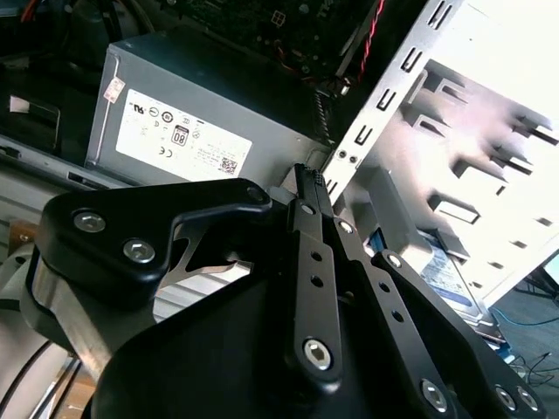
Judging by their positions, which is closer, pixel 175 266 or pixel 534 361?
pixel 175 266

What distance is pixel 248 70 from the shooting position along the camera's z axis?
282 mm

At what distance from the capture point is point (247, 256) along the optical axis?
0.367ft

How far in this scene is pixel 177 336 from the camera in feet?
0.212

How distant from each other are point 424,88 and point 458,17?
65 millimetres

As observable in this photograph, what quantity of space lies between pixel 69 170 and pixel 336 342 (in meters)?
0.212

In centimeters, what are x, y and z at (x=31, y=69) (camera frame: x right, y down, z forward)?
(-23.2, -13.0, 32.1)

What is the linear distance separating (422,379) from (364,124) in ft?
0.480

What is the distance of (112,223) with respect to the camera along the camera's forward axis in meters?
0.079

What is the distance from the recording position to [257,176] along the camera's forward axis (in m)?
0.224

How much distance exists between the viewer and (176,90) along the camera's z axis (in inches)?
7.75

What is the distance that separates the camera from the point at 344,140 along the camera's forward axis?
19.3 centimetres

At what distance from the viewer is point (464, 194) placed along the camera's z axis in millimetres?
396

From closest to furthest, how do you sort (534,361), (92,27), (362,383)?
(362,383) → (92,27) → (534,361)

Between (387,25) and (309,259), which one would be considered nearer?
(309,259)

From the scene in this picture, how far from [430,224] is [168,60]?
0.347 metres

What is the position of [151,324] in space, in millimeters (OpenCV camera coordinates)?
(-27, 25, 73)

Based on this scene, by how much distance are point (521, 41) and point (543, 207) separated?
0.666 ft

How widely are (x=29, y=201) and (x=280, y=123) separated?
390 mm

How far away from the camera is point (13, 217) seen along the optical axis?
1.463 ft

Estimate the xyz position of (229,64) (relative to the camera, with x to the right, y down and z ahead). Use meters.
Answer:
(-0.039, -0.113, 0.269)

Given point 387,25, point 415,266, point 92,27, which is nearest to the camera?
point 387,25
